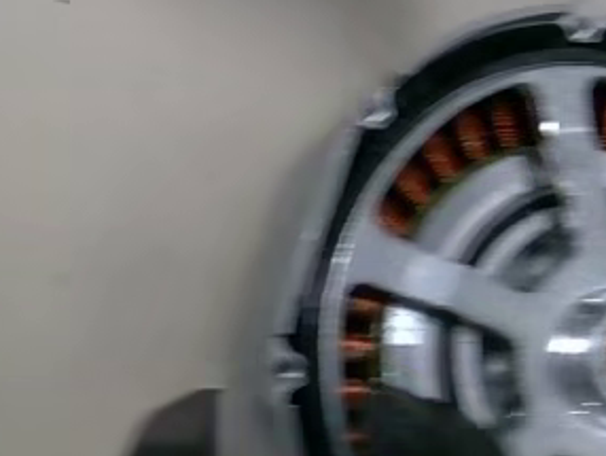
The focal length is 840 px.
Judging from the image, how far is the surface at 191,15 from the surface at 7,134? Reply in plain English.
Looks like 3.4 cm.
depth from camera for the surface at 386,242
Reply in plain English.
It's about 10.8 cm away.
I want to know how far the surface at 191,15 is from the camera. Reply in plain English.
Its depth is about 13.0 cm.
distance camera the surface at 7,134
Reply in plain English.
It's 11.6 cm away.
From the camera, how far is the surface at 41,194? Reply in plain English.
It's roughly 11.6 cm from the lens.
